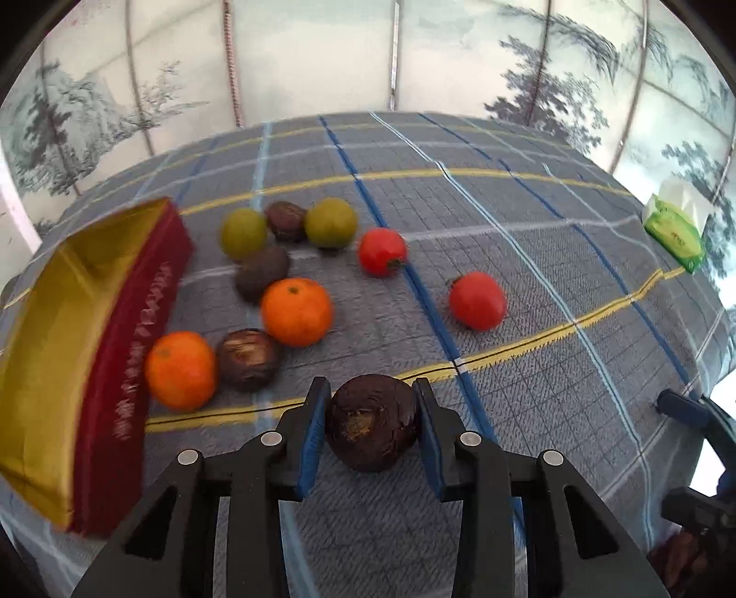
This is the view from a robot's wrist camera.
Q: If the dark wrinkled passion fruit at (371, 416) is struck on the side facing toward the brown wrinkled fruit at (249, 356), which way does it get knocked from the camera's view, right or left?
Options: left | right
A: right
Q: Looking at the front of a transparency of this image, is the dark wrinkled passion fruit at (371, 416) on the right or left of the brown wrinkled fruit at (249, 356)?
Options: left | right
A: right
